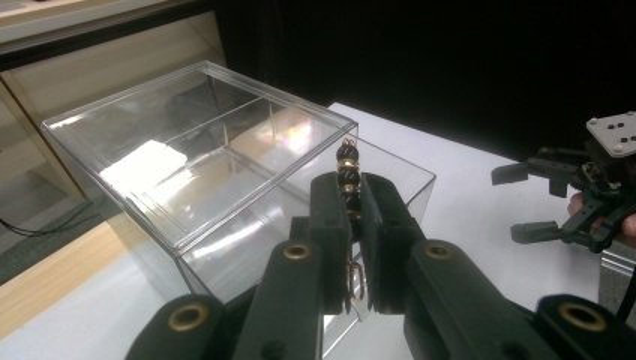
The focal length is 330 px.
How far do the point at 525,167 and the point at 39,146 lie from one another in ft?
4.939

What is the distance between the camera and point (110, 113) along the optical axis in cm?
26.0

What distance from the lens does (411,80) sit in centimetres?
101.2

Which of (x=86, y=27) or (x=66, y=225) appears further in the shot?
(x=66, y=225)

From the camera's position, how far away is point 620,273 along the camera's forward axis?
3.915 ft

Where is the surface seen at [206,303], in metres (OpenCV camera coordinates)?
(-0.021, 0.023, 0.059)

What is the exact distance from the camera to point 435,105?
3.285 ft

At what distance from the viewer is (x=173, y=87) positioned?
295mm

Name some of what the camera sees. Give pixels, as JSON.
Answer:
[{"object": "beaded chain", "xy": [348, 176]}]

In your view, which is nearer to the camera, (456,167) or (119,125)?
(119,125)

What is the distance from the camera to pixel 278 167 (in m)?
0.211

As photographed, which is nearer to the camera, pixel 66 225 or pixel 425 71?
pixel 425 71

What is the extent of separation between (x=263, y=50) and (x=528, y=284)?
1.321m

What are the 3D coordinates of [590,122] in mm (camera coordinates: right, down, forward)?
(265, -57, 314)

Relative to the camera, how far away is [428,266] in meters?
0.066

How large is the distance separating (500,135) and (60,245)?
63.13 inches

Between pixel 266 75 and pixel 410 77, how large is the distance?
715 millimetres

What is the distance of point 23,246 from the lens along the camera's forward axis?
1.265 meters
